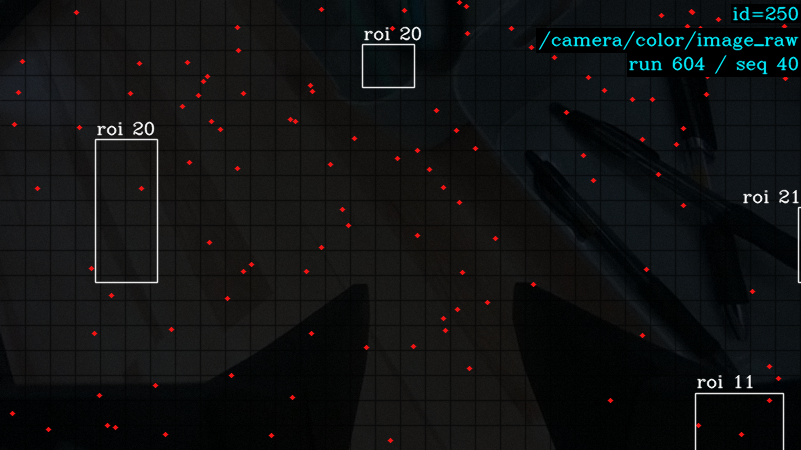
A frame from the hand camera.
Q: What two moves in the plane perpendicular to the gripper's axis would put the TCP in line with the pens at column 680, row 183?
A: right: 12.2 cm, up: 0.8 cm
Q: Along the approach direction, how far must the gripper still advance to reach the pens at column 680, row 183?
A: approx. 9.1 cm
